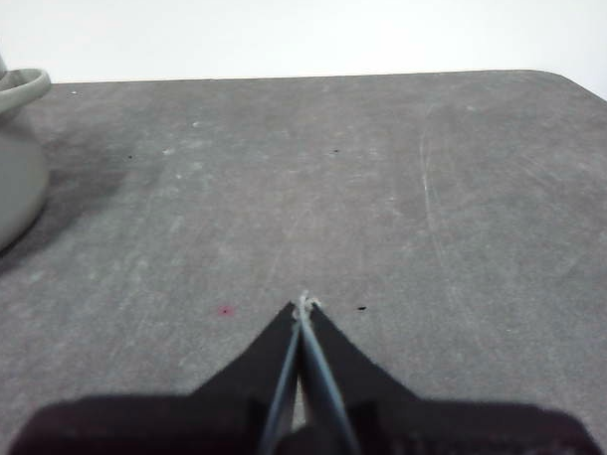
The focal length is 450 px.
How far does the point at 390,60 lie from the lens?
702 millimetres

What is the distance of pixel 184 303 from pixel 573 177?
1.211ft

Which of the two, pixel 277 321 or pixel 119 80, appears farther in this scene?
pixel 119 80

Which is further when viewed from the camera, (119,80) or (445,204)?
(119,80)

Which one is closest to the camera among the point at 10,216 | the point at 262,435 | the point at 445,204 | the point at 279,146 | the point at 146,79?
the point at 262,435

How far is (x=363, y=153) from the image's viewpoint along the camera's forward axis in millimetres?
479

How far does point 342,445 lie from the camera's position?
0.250 feet

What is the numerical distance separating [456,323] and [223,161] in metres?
0.295

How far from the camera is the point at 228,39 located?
68.0cm

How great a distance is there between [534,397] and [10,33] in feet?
2.635

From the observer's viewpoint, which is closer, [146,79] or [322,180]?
[322,180]

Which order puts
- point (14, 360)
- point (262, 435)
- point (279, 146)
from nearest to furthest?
point (262, 435)
point (14, 360)
point (279, 146)

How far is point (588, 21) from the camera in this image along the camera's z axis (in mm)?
670

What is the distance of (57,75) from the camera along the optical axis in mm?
707

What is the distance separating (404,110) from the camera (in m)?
0.581

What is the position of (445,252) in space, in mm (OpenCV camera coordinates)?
(106, 19, 335)

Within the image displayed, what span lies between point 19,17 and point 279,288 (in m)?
0.637

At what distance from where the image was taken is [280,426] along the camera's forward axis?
0.091 meters

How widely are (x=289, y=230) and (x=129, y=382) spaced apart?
0.164 metres

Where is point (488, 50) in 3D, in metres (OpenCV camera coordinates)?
(0.286, -0.275, 0.696)

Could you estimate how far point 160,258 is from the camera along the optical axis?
33.8 centimetres

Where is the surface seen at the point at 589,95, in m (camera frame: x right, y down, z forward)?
(0.389, -0.180, 0.610)

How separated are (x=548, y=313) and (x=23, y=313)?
1.102ft
